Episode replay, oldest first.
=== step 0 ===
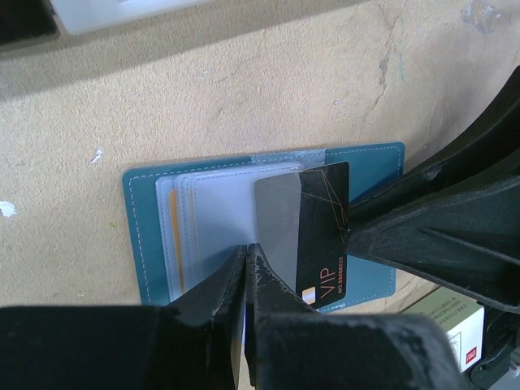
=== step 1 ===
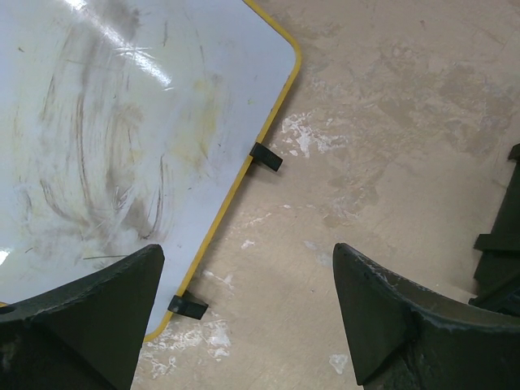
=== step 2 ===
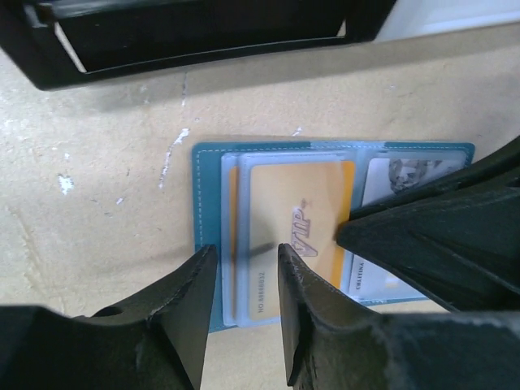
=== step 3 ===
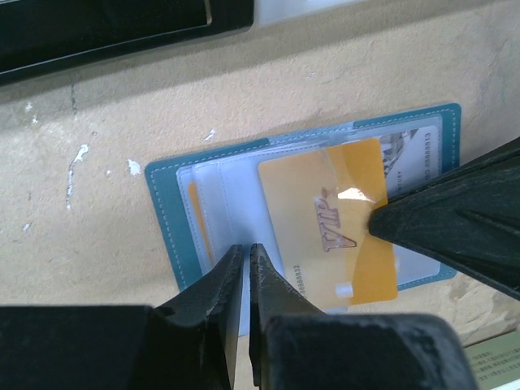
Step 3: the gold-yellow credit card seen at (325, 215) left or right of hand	Right
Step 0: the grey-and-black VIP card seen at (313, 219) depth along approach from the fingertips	2 cm
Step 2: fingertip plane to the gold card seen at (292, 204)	3 cm
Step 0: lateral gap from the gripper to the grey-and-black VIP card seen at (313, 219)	Right 3 cm
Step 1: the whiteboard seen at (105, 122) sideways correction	Left 11 cm
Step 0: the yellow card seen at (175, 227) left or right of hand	Left
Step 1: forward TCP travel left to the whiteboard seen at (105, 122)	11 cm
